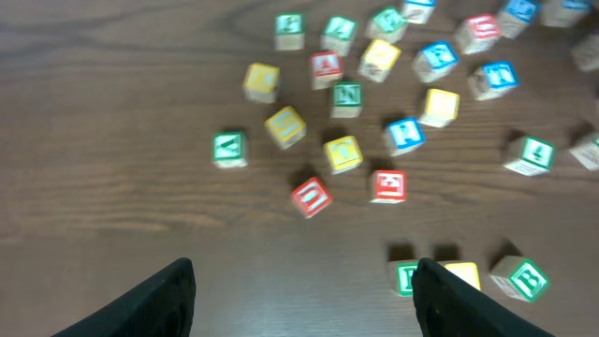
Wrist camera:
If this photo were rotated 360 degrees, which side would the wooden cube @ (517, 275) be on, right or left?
Right.
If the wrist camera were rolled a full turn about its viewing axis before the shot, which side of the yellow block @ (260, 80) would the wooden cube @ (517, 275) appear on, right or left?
Right.
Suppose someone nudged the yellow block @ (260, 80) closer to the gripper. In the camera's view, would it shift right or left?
Right.
